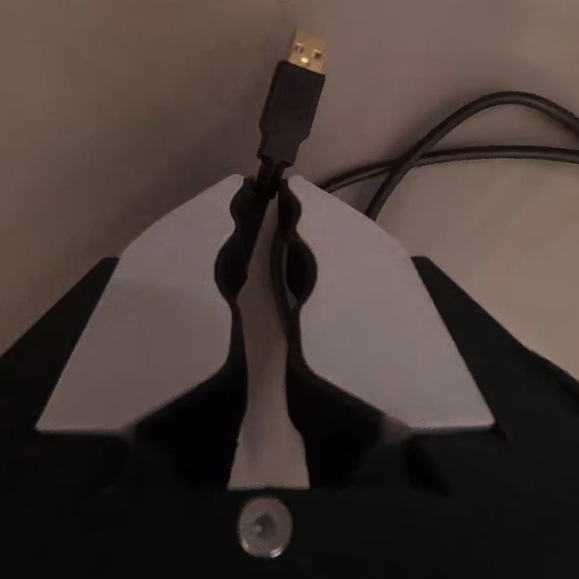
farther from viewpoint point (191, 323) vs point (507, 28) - Point (507, 28).
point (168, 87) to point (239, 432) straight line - 139 millimetres.
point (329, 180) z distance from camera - 176 millimetres.
